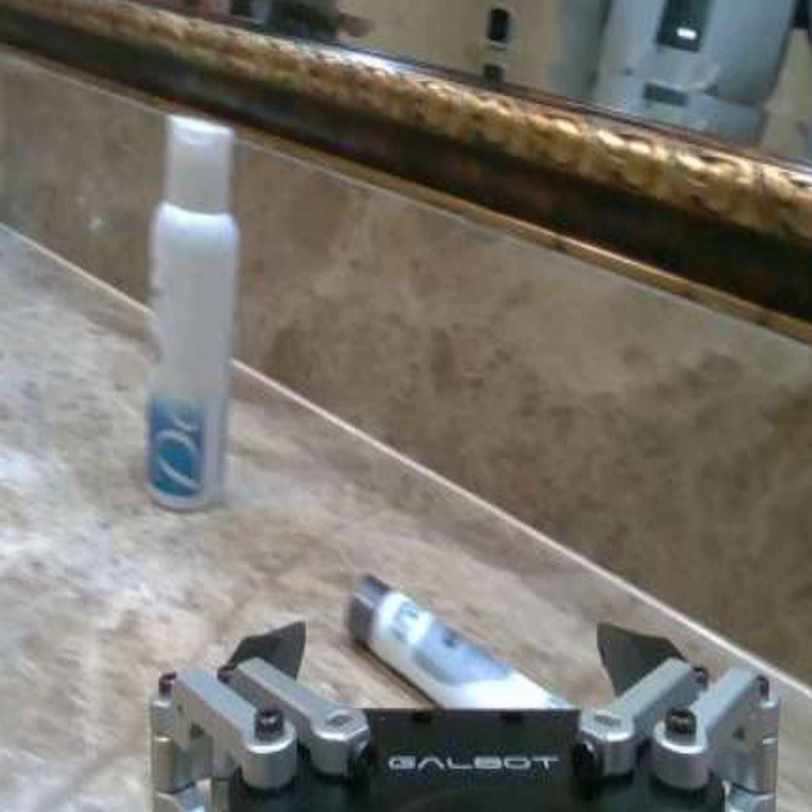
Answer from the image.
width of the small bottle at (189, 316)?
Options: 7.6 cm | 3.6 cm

3.6 cm

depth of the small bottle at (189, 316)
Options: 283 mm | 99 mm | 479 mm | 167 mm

283 mm

